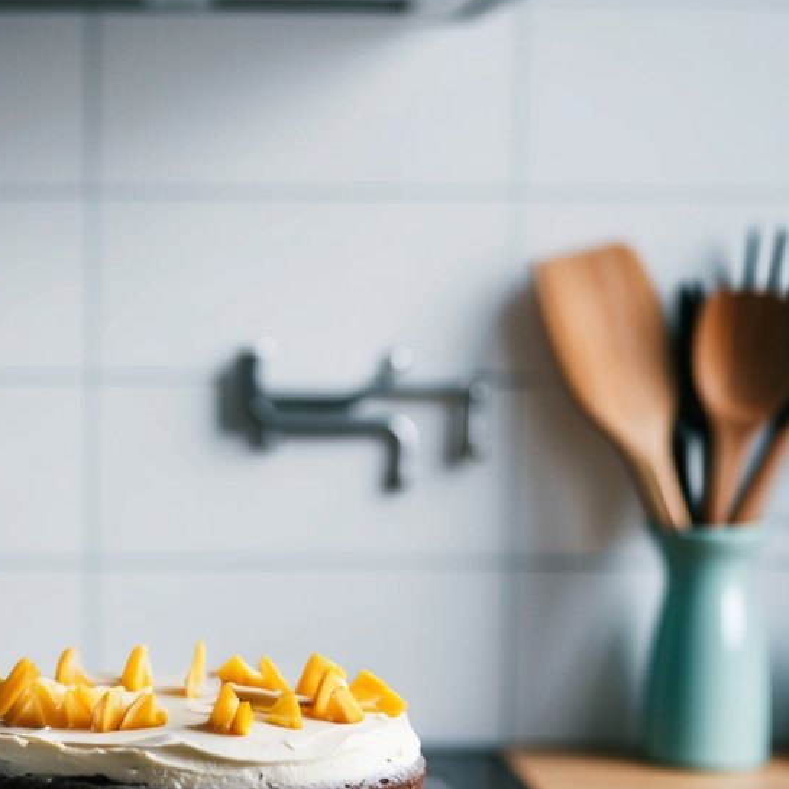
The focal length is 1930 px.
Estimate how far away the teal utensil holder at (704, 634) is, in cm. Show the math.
Endpoints: (705, 526), (704, 769)
Actual span ≈ 31.1 cm
Span in the image = √((705 − 704)² + (769 − 526)²) = 243 px
Distance from the camera = focal length × actual span ÷ span in the image = 1930 × 31.1 ÷ 243 = 247.0 cm
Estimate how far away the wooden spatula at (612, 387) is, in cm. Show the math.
Endpoints: (585, 250), (669, 529)
Actual span ≈ 38.2 cm
Span in the image = √((669 − 585)² + (529 − 250)²) = 291 px
Distance from the camera = focal length × actual span ÷ span in the image = 1930 × 38.2 ÷ 291 = 253.4 cm
